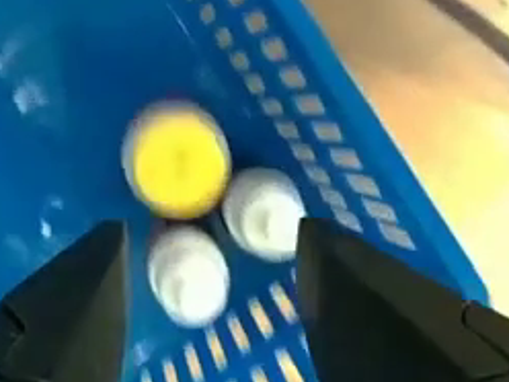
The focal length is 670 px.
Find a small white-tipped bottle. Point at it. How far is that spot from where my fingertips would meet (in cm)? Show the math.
Where the fingertips would meet: at (229, 255), depth ~ 10.9 cm
Small white-tipped bottle: at (263, 212), depth ~ 14.3 cm
Forward = object depth - fingertip depth = 14.3 - 10.9 = 3.4 cm
Right of the fingertips ~ 1.1 cm
Down from the fingertips ~ -0.3 cm
Distance = sqrt(forward**2 + right**2 + down**2) = sqrt(3.4**2 + 1.1**2 + (-0.3)**2) = 3.6 cm
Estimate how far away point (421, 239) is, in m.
0.132
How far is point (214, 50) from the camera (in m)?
0.173
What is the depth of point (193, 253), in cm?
15.1
